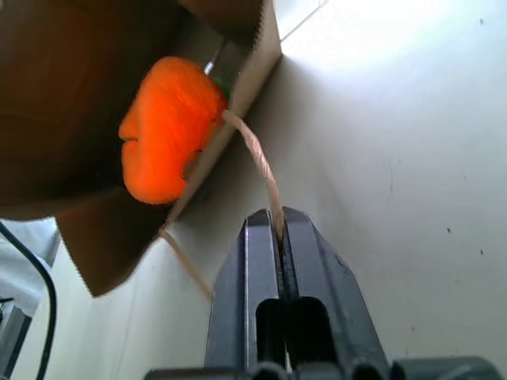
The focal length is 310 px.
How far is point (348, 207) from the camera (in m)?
0.15
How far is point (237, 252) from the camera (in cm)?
7.1
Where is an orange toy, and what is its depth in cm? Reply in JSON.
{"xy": [170, 127], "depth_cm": 17.9}
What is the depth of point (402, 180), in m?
0.13
